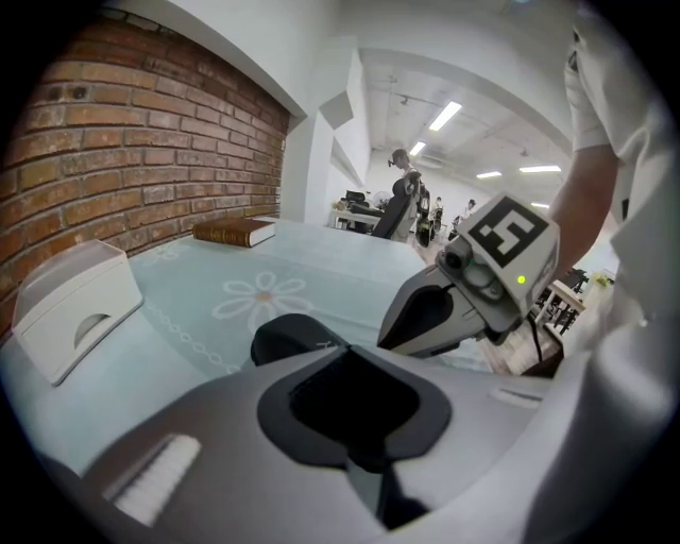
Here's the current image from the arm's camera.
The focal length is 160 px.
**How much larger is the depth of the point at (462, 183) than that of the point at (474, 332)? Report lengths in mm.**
Roughly 4116 mm farther from the camera.

